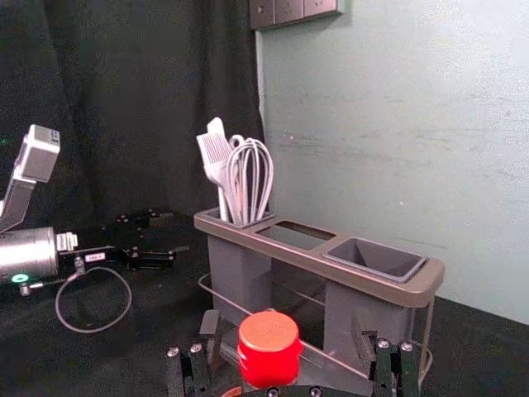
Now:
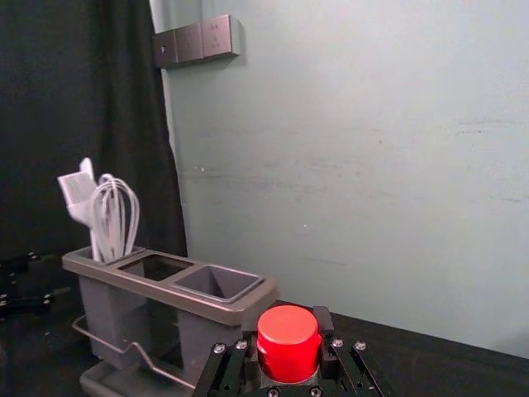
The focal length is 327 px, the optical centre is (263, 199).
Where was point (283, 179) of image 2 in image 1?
[380, 151]
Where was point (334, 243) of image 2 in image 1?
[433, 224]
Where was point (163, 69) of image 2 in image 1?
[257, 32]
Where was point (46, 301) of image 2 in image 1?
[171, 257]
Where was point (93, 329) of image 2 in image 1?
[218, 289]
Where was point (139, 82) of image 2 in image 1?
[233, 45]
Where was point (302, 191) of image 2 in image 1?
[402, 165]
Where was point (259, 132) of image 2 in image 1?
[357, 100]
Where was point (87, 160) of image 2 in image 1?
[217, 121]
